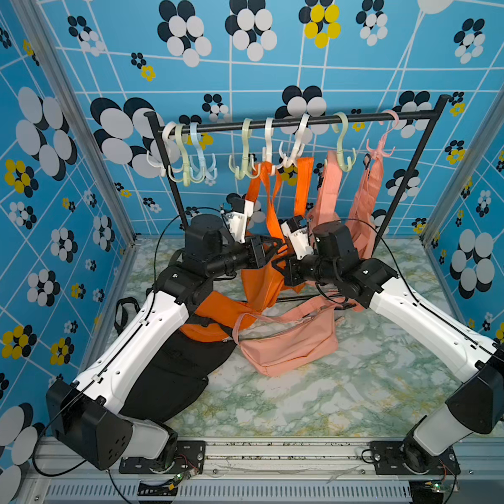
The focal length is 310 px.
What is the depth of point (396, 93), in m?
0.863
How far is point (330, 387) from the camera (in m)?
0.867
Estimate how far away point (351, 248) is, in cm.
58.1
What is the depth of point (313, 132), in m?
0.953
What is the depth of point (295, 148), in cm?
72.0
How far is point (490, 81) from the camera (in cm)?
82.5
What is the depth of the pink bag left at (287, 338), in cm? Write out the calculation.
Edge pixels: (238, 348), (336, 328)
Real span ≈ 28.7 cm
Apparent span = √((336 - 238)² + (348 - 328)²) = 100 px
Depth = focal length × real span / apparent span = 310 × 28.7 / 100 = 89.0 cm
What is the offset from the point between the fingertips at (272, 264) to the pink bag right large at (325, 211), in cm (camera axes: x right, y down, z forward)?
13.6, -13.3, 2.4
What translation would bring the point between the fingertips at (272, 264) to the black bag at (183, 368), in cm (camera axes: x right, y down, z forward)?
-24.8, 29.5, 11.9
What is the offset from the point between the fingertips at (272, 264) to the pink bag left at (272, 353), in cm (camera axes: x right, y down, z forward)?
0.5, 25.2, 11.5
